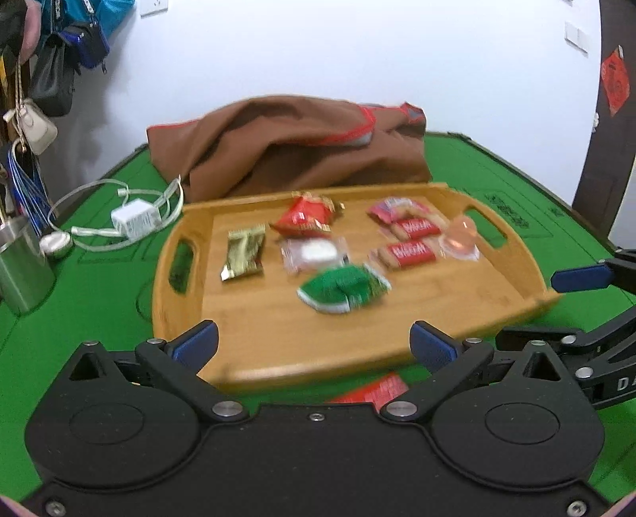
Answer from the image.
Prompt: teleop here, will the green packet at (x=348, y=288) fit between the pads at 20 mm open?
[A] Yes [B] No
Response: [B]

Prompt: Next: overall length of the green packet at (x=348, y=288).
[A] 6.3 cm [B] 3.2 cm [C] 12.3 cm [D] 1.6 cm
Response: [A]

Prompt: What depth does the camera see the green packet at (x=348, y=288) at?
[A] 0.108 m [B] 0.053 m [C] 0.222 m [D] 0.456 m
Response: [C]

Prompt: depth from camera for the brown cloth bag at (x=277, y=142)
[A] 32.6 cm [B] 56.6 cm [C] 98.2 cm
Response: [A]

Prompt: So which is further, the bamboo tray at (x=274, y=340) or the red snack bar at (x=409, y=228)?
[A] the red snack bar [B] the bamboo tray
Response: [A]

